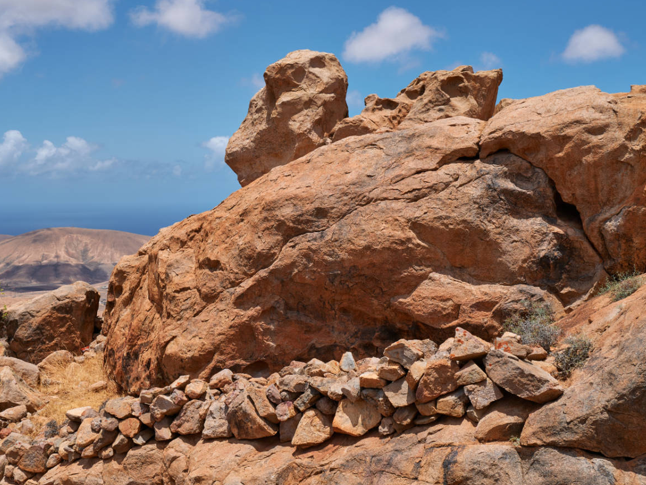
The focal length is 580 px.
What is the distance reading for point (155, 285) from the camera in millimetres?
9719

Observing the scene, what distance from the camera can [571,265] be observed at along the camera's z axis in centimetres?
769

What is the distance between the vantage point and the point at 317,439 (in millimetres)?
6212

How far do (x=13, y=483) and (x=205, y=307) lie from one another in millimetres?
3507

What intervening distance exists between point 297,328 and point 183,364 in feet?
5.73

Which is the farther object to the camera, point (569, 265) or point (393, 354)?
point (569, 265)

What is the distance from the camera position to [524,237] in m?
7.66

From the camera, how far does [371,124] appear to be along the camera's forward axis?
11099 millimetres

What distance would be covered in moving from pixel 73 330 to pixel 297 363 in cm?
798

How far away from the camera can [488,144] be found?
804cm

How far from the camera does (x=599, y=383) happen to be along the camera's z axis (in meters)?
5.25

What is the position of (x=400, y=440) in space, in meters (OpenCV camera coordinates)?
(0.76, 1.96, 5.84)

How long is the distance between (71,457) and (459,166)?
6.44m

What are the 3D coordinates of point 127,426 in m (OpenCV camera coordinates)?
(-2.49, 2.35, 7.16)

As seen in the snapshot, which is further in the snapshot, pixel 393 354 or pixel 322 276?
pixel 322 276

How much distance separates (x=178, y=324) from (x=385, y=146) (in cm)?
403

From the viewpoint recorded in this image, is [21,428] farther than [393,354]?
Yes

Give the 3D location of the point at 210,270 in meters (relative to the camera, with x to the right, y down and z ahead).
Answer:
(-1.72, 0.42, 8.67)

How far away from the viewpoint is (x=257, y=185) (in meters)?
9.39

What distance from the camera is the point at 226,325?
26.7 feet

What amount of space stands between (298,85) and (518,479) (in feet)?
29.1
